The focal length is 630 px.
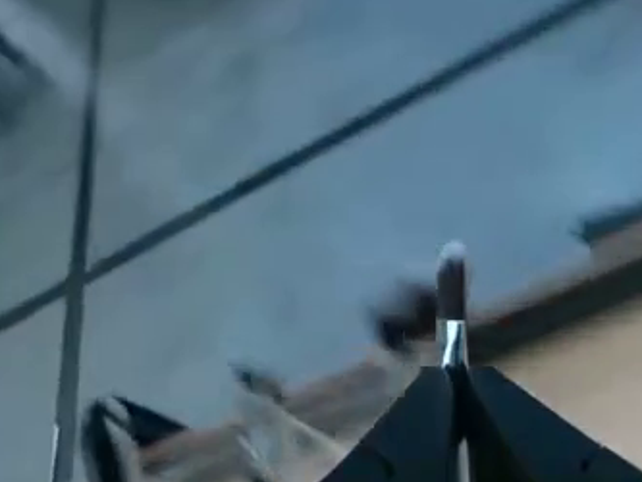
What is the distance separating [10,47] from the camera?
3.426m

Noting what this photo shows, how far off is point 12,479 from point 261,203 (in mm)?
999

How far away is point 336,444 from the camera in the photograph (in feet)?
0.966

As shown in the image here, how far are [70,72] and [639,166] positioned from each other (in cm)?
253.3

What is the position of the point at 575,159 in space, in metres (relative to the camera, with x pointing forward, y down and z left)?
(1.390, -0.187, -0.582)

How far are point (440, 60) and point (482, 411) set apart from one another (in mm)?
1828

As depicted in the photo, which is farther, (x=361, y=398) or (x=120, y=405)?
(x=120, y=405)

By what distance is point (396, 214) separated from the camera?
1558mm

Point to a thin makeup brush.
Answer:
(454, 301)

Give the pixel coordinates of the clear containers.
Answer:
(263, 444)

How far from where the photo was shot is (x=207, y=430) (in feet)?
1.112

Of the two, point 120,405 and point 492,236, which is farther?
point 492,236

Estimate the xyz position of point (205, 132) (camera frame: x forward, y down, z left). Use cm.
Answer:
(218.0, -36.2, 38.1)

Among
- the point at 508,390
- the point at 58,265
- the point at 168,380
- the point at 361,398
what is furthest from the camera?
the point at 58,265

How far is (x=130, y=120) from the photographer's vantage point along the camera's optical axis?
2.466 meters

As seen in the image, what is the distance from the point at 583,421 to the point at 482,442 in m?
0.221

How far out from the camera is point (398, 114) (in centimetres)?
176.2

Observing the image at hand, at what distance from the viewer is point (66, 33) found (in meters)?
3.241

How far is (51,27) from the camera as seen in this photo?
338.1 cm
